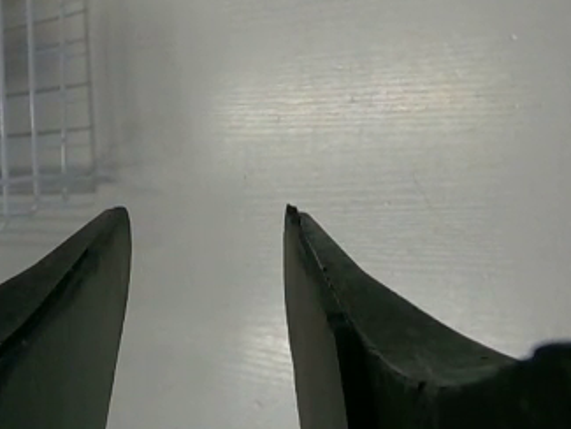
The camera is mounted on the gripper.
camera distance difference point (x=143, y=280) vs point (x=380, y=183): 8.4 centimeters
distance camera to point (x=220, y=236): 41.0 centimeters
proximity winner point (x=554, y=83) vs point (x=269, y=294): point (x=554, y=83)
